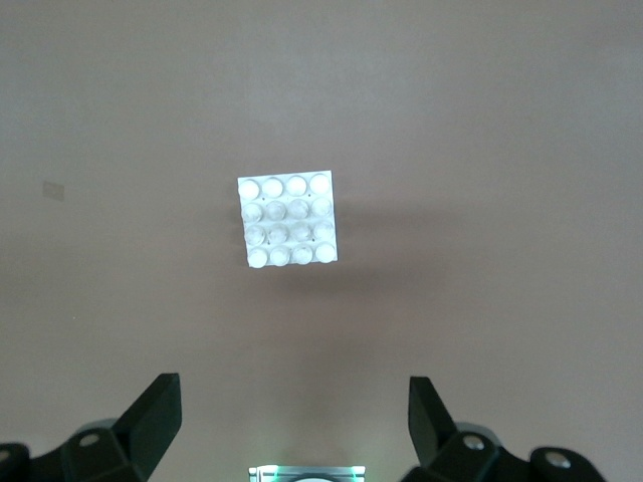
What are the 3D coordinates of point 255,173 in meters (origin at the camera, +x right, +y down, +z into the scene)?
(-0.094, -0.096, 0.536)

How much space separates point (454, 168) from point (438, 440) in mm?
469

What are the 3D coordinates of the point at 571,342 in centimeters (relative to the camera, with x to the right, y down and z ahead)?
(38.2, 15.5, 59.6)

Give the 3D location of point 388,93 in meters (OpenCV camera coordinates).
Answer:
(0.084, -0.195, 0.507)

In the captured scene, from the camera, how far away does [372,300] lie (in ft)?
1.907

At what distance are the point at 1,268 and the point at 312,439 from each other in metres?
0.548

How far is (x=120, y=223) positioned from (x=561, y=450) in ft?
1.904

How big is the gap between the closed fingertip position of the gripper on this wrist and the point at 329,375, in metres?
0.474

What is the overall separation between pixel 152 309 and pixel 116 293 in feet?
0.191

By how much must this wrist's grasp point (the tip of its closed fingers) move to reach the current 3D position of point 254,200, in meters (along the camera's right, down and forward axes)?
(-0.084, -0.118, 0.370)

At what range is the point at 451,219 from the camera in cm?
54.9

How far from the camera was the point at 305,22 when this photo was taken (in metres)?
0.485

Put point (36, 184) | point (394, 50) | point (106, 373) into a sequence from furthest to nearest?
point (106, 373), point (36, 184), point (394, 50)

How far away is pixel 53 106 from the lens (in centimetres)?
51.3

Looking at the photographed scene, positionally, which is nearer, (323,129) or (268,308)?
(323,129)

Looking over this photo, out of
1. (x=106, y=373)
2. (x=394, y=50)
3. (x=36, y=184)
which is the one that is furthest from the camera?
(x=106, y=373)

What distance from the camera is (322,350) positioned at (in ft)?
1.978

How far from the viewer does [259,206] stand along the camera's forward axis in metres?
0.533

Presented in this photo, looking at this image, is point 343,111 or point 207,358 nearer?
point 343,111

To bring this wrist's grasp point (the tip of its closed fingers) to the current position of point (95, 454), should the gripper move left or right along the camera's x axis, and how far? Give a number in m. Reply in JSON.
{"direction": "left", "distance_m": 0.049}

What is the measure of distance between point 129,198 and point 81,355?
0.272 metres

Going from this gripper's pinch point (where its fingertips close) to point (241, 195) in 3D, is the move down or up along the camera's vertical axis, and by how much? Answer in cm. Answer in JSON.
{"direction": "up", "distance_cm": 12.4}

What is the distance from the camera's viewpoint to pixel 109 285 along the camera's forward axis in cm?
57.8

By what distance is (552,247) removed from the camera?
55.8 cm

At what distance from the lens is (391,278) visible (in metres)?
0.572

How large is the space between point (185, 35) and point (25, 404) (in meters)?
0.628

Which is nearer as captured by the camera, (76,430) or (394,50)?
(394,50)
